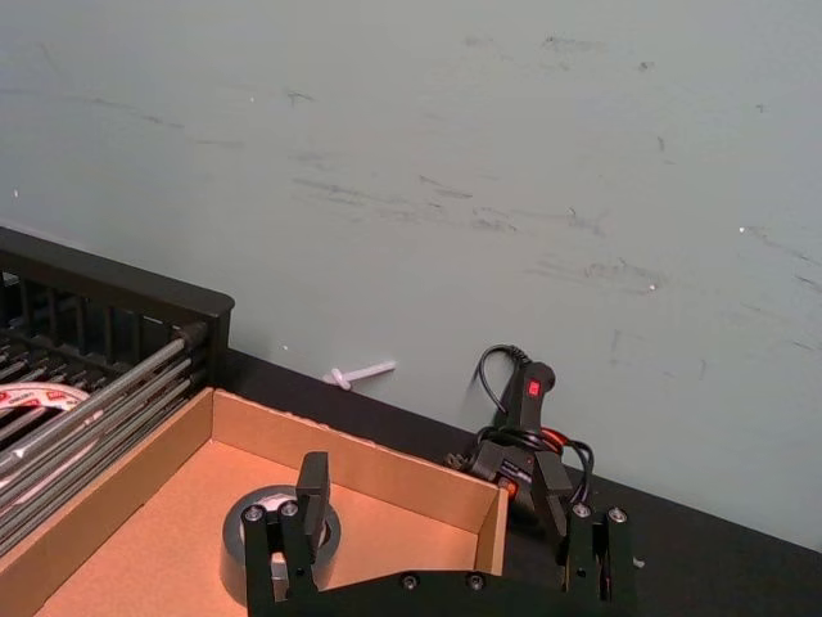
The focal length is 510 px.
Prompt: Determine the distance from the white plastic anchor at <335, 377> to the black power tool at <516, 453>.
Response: 17.0 cm

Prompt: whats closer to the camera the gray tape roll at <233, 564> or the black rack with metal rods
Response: the gray tape roll

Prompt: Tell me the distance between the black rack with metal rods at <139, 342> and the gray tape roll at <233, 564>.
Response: 17.6 cm

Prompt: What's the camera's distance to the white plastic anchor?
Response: 42.6 cm

